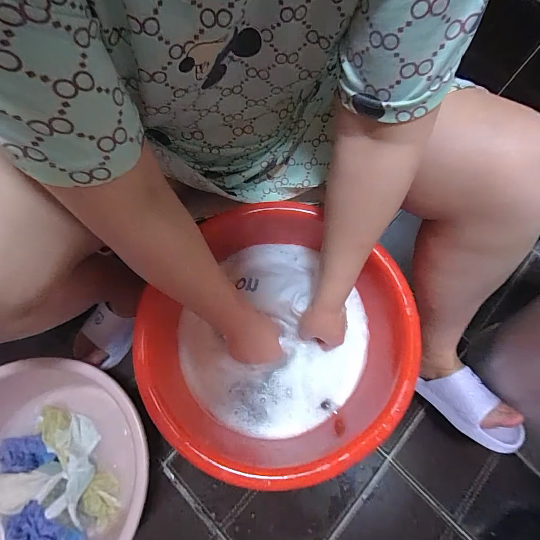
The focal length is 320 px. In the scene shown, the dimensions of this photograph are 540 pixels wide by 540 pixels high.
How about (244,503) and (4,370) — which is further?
(244,503)

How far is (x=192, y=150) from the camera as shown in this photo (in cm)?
40.8

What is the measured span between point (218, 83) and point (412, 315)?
1.157 feet

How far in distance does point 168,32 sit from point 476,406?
65.5 cm

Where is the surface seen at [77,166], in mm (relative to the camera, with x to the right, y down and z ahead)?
(-134, -72, 220)

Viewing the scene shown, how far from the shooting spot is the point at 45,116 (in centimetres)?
19.2

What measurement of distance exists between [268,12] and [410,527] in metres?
0.820

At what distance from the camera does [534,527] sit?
577mm

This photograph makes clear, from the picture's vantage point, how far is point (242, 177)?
17.86 inches

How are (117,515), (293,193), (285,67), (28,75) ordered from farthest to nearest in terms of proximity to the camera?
(117,515) → (293,193) → (285,67) → (28,75)

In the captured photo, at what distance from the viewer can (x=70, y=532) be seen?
55.0 cm

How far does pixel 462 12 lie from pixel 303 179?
258 millimetres

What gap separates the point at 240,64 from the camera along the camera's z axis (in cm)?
29.3

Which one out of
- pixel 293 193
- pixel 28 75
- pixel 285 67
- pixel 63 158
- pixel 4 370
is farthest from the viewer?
pixel 4 370

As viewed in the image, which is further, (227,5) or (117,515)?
(117,515)

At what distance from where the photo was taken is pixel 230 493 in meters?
0.607

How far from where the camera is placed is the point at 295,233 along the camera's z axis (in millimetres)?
512

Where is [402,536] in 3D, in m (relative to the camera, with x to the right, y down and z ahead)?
(0.245, 0.493, 0.615)

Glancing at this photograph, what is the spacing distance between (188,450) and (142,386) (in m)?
0.088

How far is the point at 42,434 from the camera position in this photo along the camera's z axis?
577 millimetres

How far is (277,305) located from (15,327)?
1.014 ft

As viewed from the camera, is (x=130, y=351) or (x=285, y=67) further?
(x=130, y=351)

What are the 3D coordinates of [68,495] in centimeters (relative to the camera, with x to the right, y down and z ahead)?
(-32.9, 36.7, 53.5)
